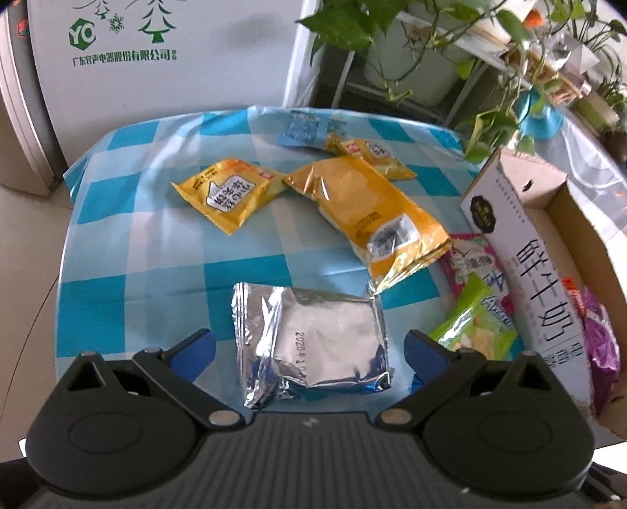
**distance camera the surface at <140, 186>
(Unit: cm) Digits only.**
21.5

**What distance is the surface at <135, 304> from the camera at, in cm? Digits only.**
16.1

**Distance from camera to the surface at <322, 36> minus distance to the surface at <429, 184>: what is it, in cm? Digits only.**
-9.4

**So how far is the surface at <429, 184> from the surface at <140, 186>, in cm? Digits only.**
29.7

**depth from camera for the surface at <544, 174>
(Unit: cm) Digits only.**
25.9

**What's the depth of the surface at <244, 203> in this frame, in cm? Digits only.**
20.7

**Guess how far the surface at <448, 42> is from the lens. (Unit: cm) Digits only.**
23.3

